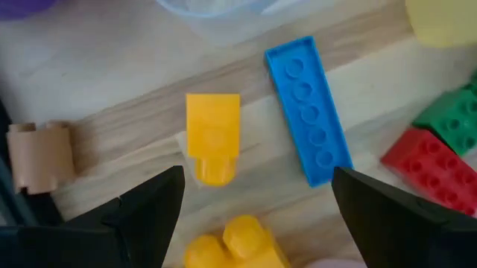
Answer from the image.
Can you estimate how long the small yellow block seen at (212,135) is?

2.2 in

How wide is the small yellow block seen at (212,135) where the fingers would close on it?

1.2 in

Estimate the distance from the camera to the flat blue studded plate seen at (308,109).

6.4 in

